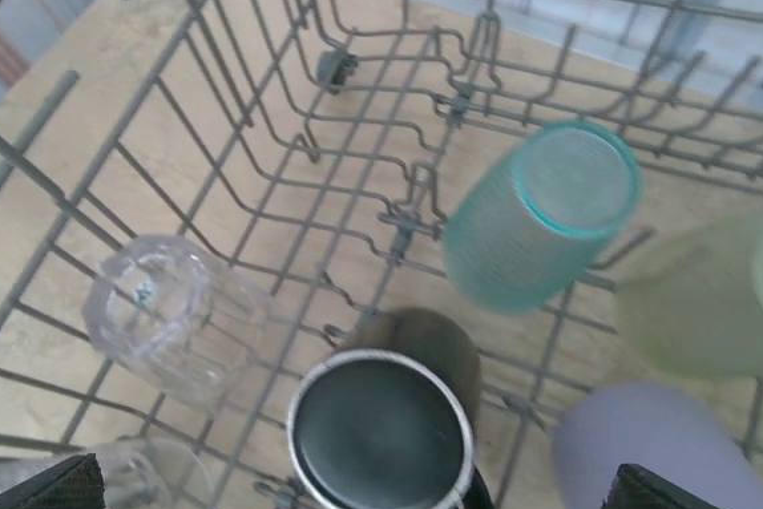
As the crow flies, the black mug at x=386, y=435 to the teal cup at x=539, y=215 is 112 millimeters.
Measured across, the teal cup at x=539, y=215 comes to 62 millimeters.
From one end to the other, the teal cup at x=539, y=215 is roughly 110 millimeters.
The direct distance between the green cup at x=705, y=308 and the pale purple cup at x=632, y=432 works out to 59 millimeters.
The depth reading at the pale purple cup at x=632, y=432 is 219 millimeters.
